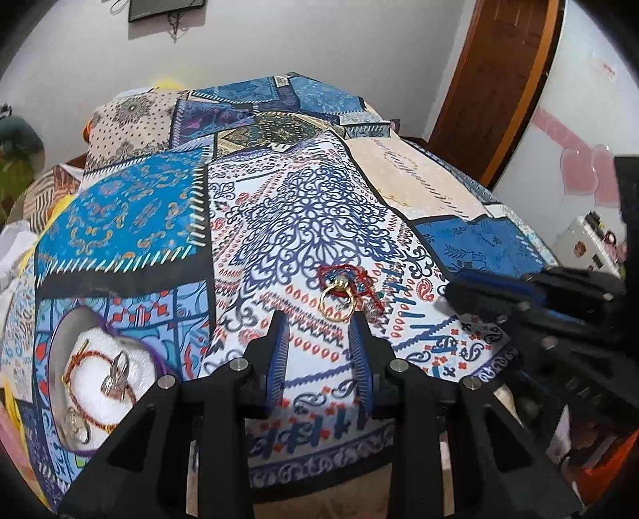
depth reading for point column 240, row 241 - 19.2 centimeters.
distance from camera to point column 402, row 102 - 161.0 centimeters.
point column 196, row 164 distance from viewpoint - 27.9 centimeters.
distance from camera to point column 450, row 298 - 12.5 centimeters.
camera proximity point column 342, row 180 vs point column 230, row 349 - Point column 230, row 349.
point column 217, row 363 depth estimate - 10.5 centimeters.
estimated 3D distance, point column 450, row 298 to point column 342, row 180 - 13.3 centimeters.
